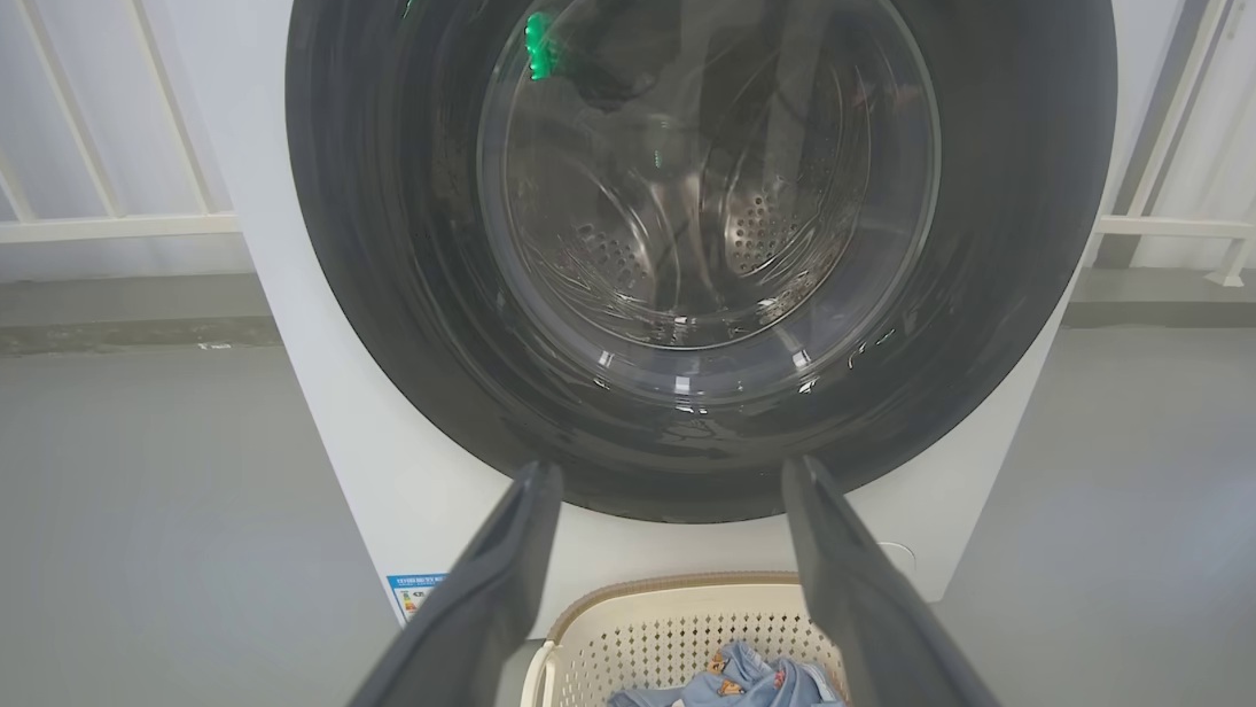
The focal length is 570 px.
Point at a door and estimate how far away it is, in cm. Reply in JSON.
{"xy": [987, 319], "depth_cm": 39.2}
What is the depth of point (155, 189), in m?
0.995
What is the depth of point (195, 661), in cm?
56.8
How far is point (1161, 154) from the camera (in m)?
1.269
